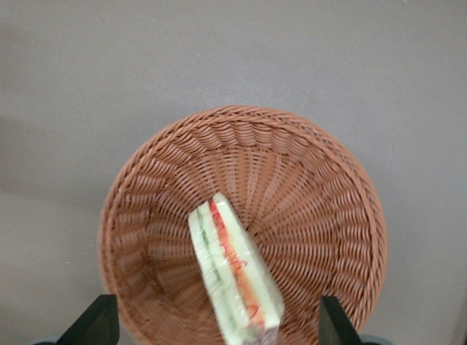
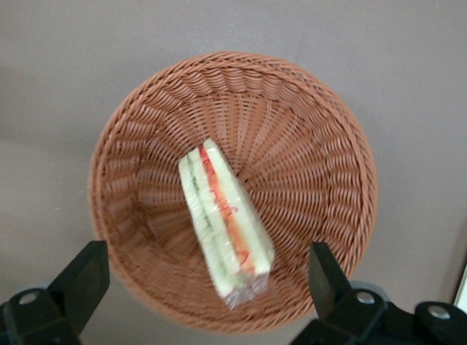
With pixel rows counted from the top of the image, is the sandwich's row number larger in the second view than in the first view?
no

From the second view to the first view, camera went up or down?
up

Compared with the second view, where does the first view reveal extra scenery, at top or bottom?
top

